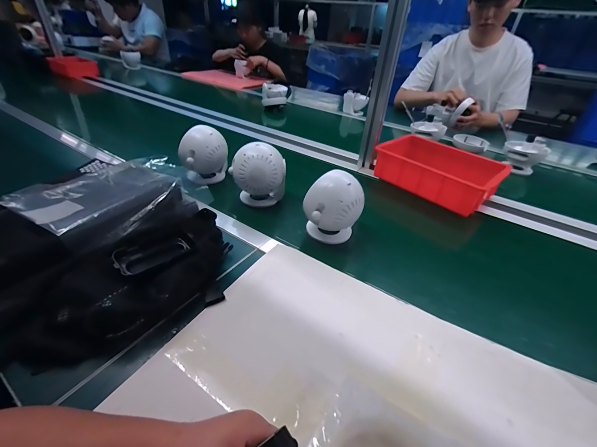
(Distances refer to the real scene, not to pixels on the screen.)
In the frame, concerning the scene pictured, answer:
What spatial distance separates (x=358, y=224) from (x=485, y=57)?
1.05m

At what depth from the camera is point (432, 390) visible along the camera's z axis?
1.105ft

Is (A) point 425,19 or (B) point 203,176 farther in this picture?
(A) point 425,19

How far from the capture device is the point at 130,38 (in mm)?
2183

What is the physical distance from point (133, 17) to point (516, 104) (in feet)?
8.54

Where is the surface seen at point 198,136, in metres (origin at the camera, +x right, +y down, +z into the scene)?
(-0.227, -0.197, 0.644)

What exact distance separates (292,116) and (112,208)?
1097 mm

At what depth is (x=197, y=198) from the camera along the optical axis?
569mm

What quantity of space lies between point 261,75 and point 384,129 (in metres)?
0.83

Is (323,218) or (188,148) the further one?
(188,148)

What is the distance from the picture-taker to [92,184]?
504mm

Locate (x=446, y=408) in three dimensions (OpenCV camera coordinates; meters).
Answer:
(0.167, 0.209, 0.321)

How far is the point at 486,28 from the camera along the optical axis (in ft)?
3.69

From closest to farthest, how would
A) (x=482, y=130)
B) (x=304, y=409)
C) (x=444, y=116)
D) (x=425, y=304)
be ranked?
(x=304, y=409) < (x=425, y=304) < (x=444, y=116) < (x=482, y=130)

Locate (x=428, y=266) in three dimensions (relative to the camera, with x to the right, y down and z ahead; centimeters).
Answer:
(35.2, 11.7, 76.4)

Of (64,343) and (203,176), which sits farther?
(203,176)

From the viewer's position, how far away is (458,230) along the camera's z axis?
0.73 meters

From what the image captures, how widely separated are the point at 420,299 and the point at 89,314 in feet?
1.56

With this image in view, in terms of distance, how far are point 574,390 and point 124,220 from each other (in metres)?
0.65

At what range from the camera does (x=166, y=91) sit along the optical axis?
85.86 inches

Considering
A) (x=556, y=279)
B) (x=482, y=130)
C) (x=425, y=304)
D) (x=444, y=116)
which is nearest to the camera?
(x=425, y=304)

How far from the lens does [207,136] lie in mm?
655

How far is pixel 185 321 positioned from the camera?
0.39 metres
